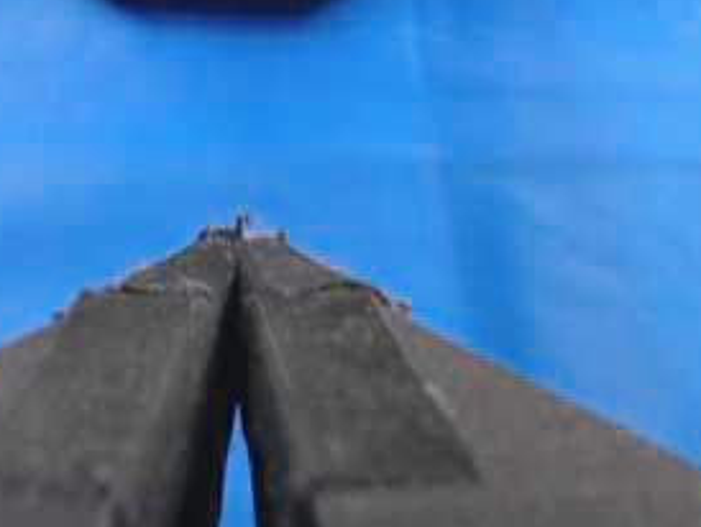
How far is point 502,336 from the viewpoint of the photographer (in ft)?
1.874

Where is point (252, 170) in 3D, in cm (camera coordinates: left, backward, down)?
(3.9, -64.1, -3.7)

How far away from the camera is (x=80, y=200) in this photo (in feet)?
2.031

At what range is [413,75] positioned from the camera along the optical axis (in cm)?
70.3

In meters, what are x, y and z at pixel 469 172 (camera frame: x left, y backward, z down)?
(-0.047, -0.649, -0.036)

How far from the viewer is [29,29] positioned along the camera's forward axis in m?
0.715

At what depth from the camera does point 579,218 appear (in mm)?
630

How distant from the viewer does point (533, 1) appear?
2.497 ft

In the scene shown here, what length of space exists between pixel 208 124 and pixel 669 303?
53.7cm

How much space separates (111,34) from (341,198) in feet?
0.506

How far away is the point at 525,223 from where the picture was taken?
2.048 ft

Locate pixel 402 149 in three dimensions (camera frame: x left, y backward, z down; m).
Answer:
(-0.021, -0.659, -0.046)

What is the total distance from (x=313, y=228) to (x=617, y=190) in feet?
0.404

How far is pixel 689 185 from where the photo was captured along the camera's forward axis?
0.652m

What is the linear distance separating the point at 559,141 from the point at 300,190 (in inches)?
4.43

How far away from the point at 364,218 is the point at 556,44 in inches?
6.35

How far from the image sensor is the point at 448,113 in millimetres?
682

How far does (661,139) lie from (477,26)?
10.9cm
